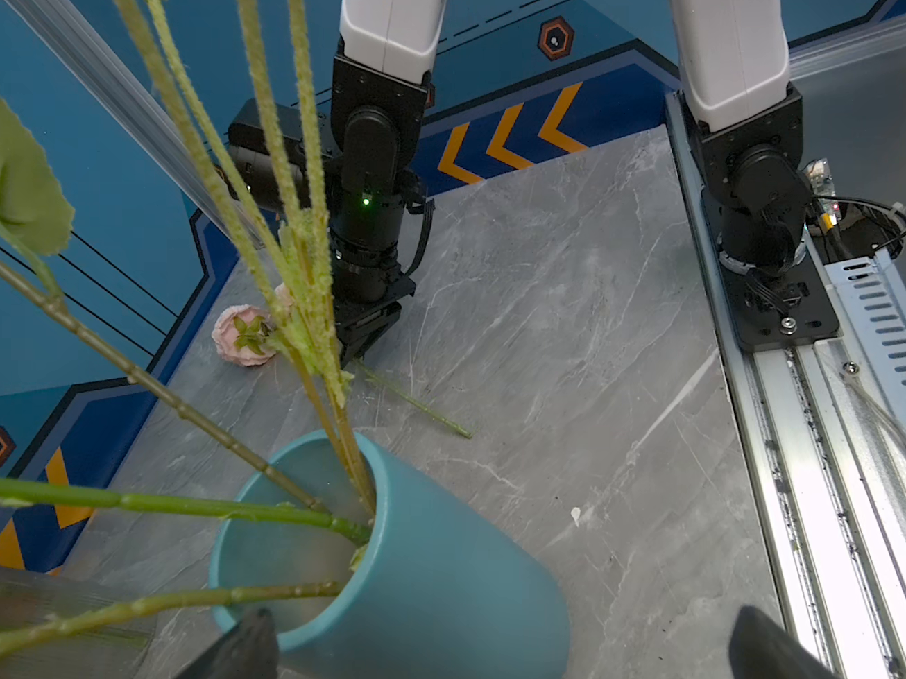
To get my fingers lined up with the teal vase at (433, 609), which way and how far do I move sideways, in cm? 2.5 centimetres to the left
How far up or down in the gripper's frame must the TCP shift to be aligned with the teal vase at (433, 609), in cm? 6.1 centimetres down
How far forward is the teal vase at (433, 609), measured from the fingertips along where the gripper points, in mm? about 53 millimetres
